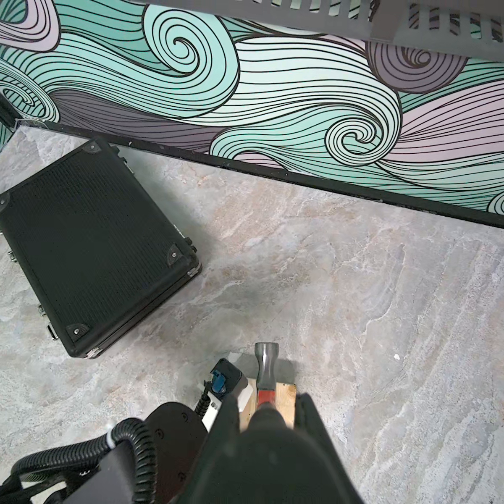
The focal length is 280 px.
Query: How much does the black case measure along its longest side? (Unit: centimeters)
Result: 30.0cm
